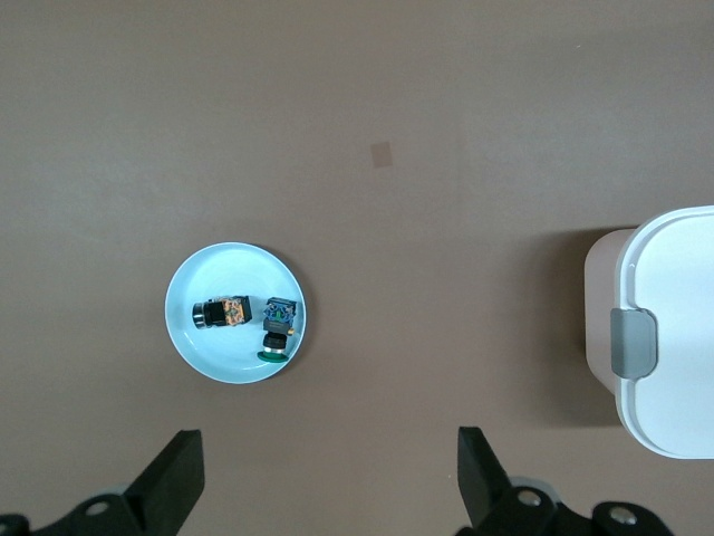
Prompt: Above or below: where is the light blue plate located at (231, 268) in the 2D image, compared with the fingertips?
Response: above

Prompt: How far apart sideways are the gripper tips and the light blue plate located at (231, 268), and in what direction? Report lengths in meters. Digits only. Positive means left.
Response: 0.159

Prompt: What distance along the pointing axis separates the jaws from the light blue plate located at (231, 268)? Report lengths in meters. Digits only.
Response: 0.404

